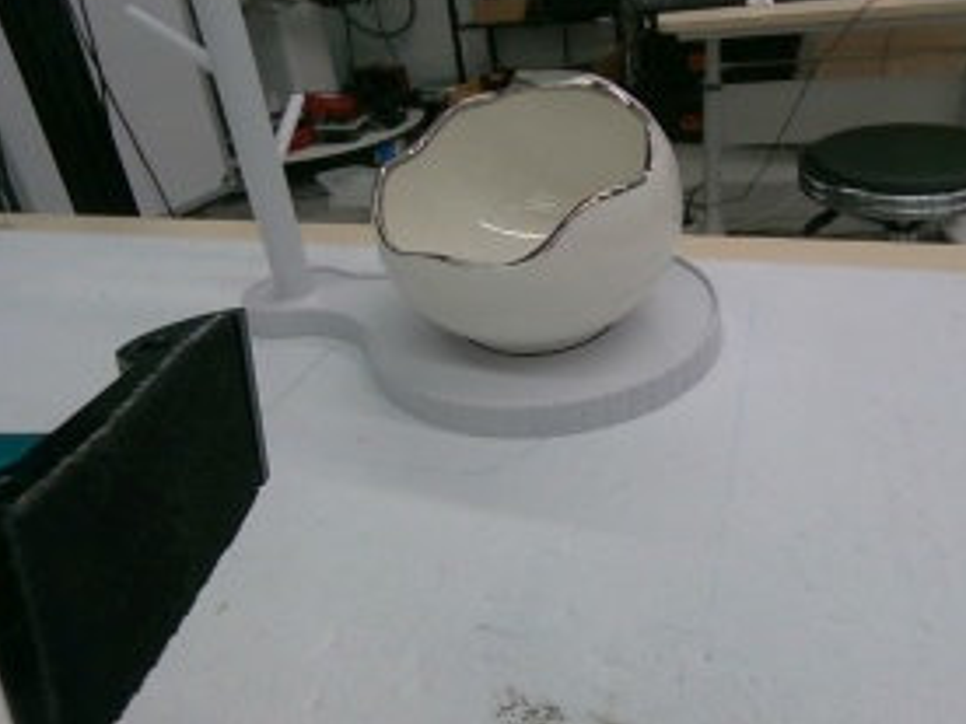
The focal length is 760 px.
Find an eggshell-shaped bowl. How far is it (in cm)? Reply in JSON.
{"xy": [530, 197], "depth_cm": 36.4}
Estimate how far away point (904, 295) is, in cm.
37.1
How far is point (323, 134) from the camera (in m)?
2.94
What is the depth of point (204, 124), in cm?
246.2
